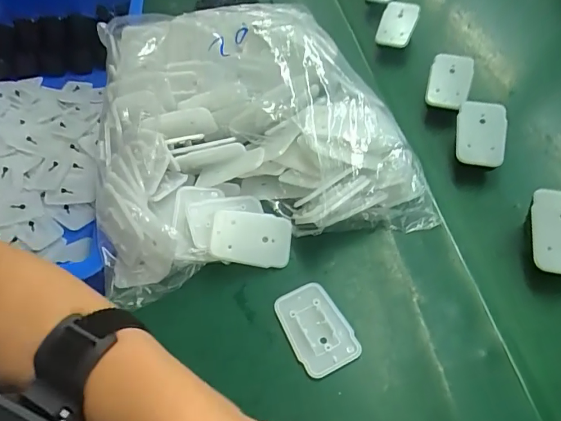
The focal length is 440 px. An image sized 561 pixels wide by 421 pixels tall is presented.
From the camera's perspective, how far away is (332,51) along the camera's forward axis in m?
0.425

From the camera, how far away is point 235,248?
0.360 metres

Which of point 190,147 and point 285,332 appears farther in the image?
point 190,147

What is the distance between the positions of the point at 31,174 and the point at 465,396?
0.577 m

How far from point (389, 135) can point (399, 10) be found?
0.219 metres

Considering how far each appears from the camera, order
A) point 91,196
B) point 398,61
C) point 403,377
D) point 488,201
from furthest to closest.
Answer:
point 91,196
point 398,61
point 488,201
point 403,377

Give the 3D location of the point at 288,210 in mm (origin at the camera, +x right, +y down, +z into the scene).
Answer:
(8, 0, 391)

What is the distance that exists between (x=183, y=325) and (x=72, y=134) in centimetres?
41.7

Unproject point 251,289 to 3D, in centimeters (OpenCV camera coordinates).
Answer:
(-2.4, 6.5, 35.6)

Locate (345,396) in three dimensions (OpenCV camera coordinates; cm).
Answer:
(4.5, 12.9, 30.3)

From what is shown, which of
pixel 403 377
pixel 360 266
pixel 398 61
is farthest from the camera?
pixel 398 61

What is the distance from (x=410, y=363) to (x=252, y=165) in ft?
0.667

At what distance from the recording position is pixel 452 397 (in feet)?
0.965

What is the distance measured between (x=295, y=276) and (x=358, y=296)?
0.053 meters

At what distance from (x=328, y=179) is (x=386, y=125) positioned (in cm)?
7.7

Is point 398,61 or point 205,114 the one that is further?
point 398,61

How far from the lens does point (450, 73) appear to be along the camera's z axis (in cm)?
44.5

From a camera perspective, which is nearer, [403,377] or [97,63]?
[403,377]

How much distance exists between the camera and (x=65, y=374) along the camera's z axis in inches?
9.42

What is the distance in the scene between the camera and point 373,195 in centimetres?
36.7

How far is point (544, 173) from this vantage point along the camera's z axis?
0.402m

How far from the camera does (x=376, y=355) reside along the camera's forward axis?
0.313 meters

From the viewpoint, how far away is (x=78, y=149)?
0.613 metres
